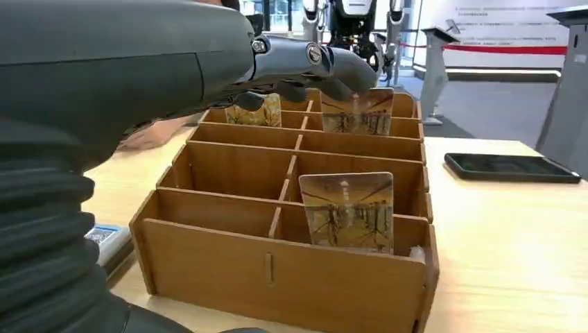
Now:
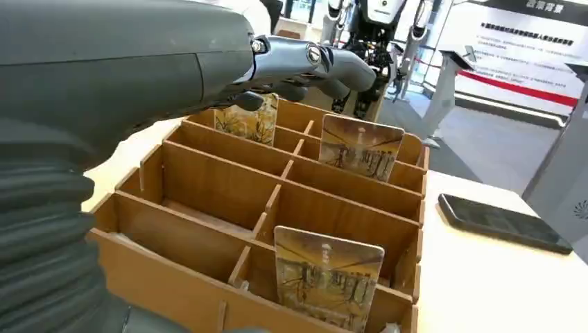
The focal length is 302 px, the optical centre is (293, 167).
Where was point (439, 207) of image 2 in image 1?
[446, 165]
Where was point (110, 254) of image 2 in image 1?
[162, 237]
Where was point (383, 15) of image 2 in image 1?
[358, 7]
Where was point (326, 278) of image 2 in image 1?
[351, 215]
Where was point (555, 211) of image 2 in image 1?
[569, 159]
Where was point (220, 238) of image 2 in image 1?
[254, 206]
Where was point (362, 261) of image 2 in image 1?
[377, 190]
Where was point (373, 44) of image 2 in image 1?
[355, 37]
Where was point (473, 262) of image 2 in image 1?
[487, 205]
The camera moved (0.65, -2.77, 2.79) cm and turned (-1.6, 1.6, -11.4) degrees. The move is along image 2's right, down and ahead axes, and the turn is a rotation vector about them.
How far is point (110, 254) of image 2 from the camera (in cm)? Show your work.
Same point in image 1: (162, 237)
Lens distortion: small
Without the rotation = (162, 237) rotated by (1.6, -1.6, 11.4) degrees = (142, 201)
Disparity in y = 201 - 254 = -53 px
Pixels from centre = 201 - 167 = 34 px
Depth = (focal length * move down - pixels from centre * move ahead) / disparity = (302 * (-2.77) - 34 * 2.79) / (-53) = (-836.54 - 94.86) / (-53) = -931.4 / (-53) = 17.6 cm
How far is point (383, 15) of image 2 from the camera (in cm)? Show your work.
Same point in image 1: (358, 7)
Lens distortion: small
Without the rotation = (358, 7) rotated by (1.6, -1.6, 11.4) degrees = (381, 13)
Disparity in x = 381 - 383 = -2 px, too small to triangulate
Estimated depth ≈ 191.8 cm
